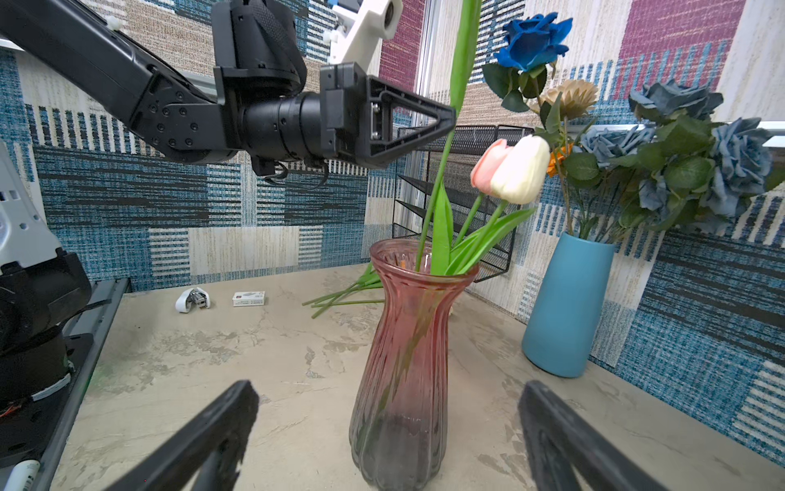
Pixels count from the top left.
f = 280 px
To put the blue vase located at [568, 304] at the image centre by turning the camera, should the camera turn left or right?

Right.

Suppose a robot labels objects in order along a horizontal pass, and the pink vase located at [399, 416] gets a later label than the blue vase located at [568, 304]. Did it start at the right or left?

Right.

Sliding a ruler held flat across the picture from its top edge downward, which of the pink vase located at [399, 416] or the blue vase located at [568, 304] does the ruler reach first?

The blue vase.

